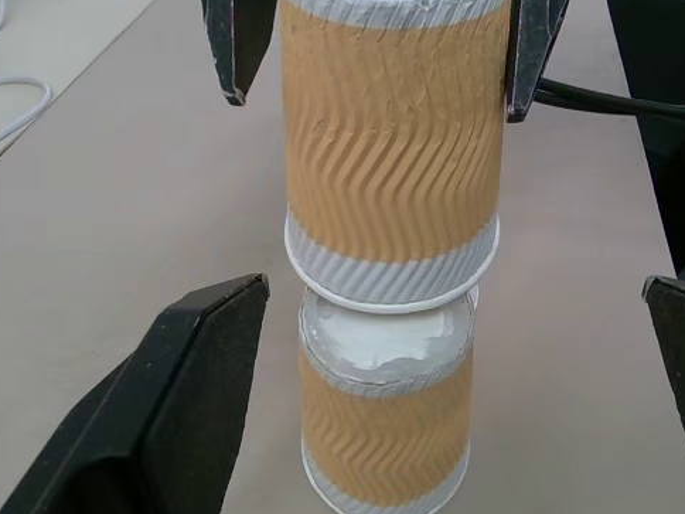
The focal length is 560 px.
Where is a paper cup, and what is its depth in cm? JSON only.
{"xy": [395, 3], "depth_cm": 10.1}
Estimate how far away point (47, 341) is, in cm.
24.3
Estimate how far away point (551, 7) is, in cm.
11.9
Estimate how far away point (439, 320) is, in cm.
15.2
